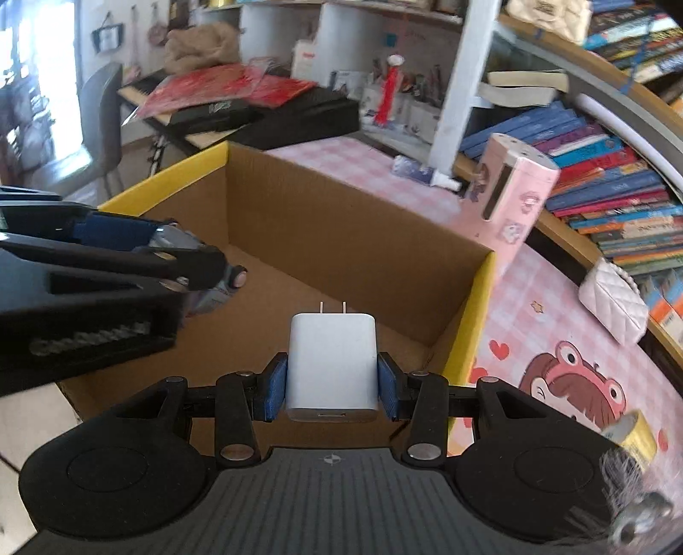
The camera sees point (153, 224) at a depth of 149 millimetres.
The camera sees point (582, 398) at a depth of 249 millimetres.
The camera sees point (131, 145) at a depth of 1966 millimetres.
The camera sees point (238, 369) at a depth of 237 millimetres.
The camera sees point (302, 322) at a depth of 141 millimetres.
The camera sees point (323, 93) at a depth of 611 millimetres.
